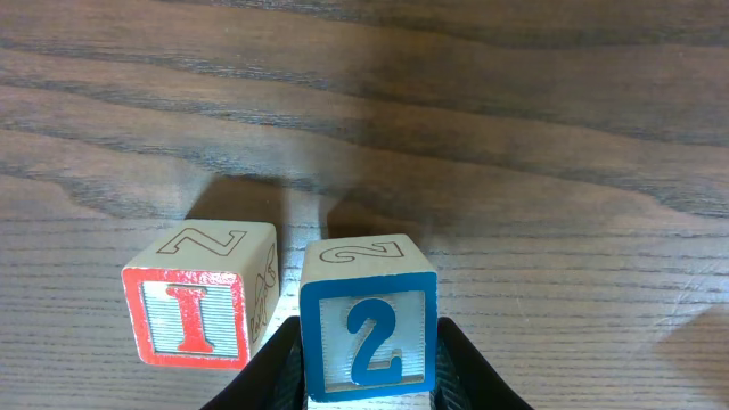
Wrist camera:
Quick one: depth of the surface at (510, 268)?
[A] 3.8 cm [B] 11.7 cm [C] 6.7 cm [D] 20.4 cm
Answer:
[B]
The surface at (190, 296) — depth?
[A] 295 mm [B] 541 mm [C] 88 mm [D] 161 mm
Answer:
[C]
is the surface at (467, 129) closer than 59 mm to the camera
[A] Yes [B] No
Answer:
[B]
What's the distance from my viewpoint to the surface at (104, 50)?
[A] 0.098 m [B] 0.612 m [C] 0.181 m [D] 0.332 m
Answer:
[A]
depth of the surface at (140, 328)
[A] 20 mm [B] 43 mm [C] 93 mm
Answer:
[C]
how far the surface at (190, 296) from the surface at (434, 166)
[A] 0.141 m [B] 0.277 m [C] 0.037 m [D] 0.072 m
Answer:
[D]
